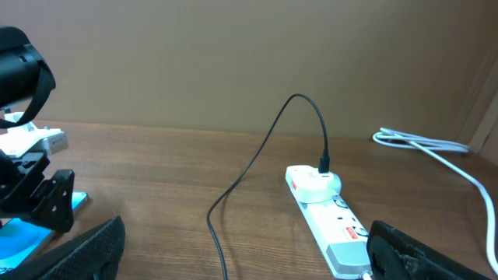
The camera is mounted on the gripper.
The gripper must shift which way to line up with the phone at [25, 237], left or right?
left
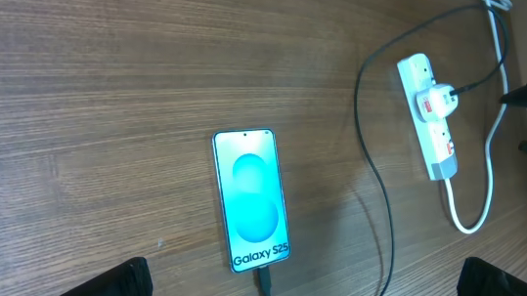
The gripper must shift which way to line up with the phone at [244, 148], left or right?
left
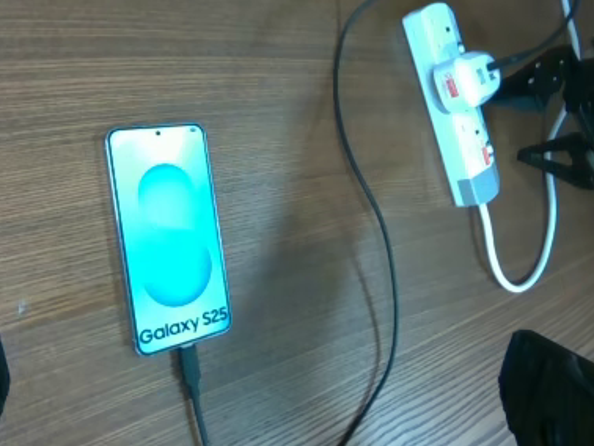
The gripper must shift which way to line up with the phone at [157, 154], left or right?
left
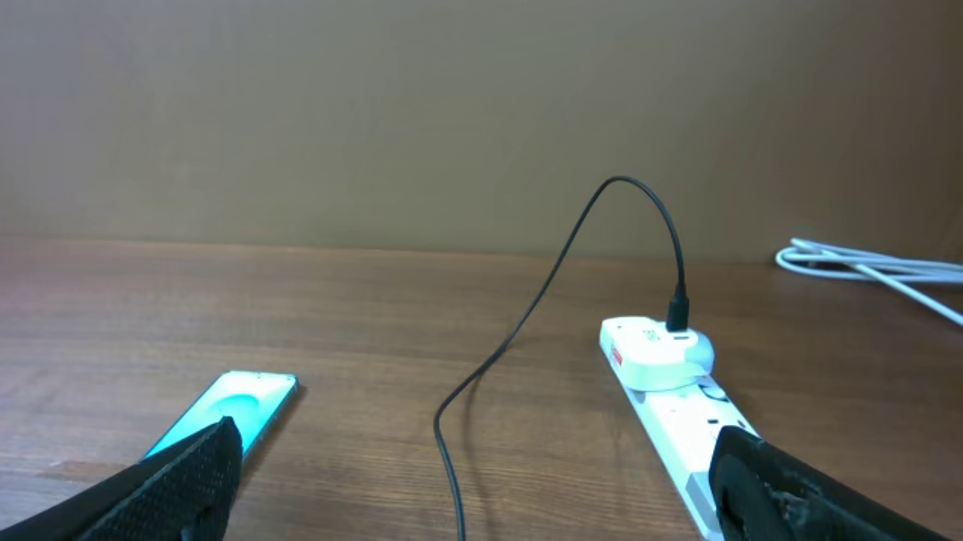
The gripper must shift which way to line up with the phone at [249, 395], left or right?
left
